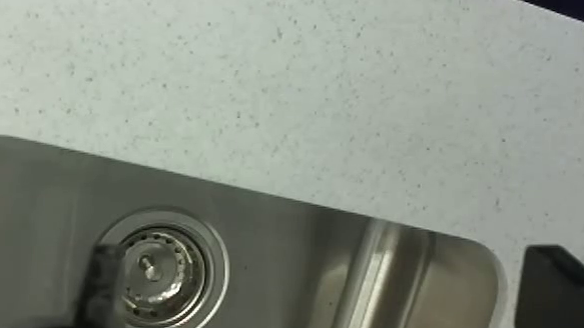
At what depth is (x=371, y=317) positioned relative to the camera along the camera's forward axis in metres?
0.632

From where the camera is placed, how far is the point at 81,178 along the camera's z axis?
21.61 inches

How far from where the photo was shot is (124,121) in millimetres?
402

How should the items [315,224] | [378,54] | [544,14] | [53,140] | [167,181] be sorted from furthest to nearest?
[315,224] > [167,181] > [544,14] > [378,54] > [53,140]

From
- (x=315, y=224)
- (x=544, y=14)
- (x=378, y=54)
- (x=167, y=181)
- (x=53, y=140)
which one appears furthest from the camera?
(x=315, y=224)

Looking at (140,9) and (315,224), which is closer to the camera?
(140,9)

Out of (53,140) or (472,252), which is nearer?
(53,140)

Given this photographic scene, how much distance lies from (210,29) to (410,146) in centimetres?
14.9

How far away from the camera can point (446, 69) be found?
1.564 feet

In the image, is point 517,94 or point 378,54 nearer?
point 378,54

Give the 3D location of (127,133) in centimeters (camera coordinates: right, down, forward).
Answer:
(-9.2, -1.7, 40.3)

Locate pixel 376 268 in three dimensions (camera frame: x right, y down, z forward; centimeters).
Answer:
(6.9, 8.8, 63.4)

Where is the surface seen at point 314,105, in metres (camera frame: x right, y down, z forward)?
(0.012, -0.035, 0.445)

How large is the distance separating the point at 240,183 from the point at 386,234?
22.7 cm

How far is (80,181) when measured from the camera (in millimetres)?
549

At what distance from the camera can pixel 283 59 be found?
433mm

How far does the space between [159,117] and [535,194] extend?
263 mm

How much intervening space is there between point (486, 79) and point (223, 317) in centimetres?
28.9

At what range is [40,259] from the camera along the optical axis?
547 mm

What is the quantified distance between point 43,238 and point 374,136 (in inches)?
10.37

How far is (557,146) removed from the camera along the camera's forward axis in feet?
1.706

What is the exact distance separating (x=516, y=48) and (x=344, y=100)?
0.397 feet

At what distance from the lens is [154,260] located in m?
0.594
